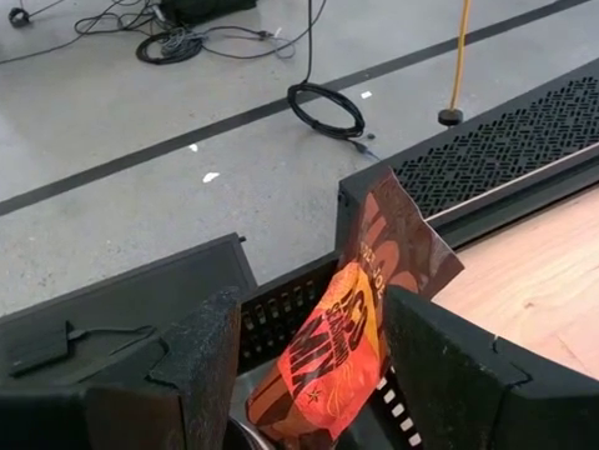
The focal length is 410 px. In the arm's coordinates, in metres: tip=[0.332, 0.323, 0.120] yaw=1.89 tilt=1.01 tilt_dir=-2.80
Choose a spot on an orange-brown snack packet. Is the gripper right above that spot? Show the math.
Orange-brown snack packet: at (336, 331)
Spot straight below the gripper: (305, 377)
Gap right in the image ≈ 0.013 m
Gap up in the image ≈ 0.017 m
Image right, in the arm's axes = (cos(yaw), sin(yaw)) = (cos(1.89), sin(1.89)) = (-0.314, 0.949)
Image up, in the arm's axes = (-sin(yaw), cos(yaw)) = (-0.949, -0.314)
Move = gap right × image right + gap up × image up = 0.013 × (-0.314, 0.949) + 0.017 × (-0.949, -0.314) = (-0.020, 0.007) m
Goal = tip + move = (0.332, 0.323) + (-0.020, 0.007) = (0.312, 0.330) m
Distance to move = √((-0.020)² + 0.007²) = 0.021 m
Lined up (within 0.02 m)? 0.021 ≥ 0.02, so no
